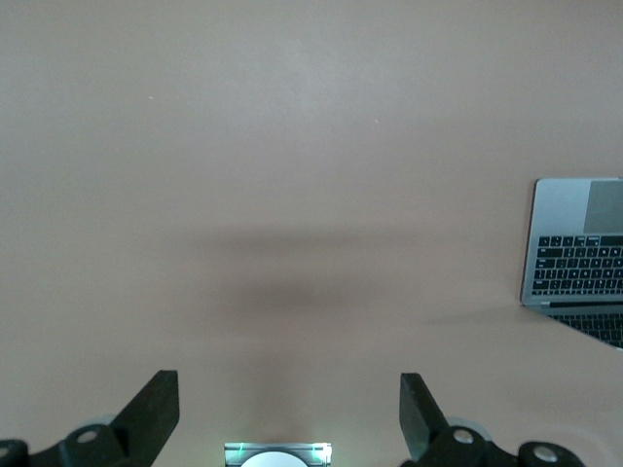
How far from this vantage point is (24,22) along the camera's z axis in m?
0.517

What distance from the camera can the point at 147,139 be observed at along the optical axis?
1.824 feet

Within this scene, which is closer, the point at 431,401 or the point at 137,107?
the point at 431,401

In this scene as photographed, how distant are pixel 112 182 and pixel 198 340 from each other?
286mm

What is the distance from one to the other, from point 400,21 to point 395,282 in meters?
0.386

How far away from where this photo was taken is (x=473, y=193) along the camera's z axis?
582 millimetres

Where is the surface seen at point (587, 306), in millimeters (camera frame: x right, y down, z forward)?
(456, 116, 624)

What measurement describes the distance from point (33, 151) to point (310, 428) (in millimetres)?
638

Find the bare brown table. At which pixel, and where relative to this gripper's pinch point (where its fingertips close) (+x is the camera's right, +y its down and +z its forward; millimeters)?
(292, 126), offset (-22, -225, 391)

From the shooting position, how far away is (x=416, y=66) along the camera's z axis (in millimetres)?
538

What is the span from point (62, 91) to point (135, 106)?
105 millimetres

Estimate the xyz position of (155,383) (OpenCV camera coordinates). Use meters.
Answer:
(-0.057, 0.052, 0.134)

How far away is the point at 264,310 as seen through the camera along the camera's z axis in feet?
2.040

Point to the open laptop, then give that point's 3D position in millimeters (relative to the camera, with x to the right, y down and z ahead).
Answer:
(579, 253), at (427, 25, 602)

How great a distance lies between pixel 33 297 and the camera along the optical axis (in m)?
0.611

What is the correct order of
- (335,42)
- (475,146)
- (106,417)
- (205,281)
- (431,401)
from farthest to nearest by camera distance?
1. (106,417)
2. (205,281)
3. (475,146)
4. (335,42)
5. (431,401)

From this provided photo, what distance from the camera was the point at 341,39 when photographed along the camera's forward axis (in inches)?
20.79

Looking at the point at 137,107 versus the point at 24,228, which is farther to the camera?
the point at 24,228

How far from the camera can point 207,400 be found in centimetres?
66.0
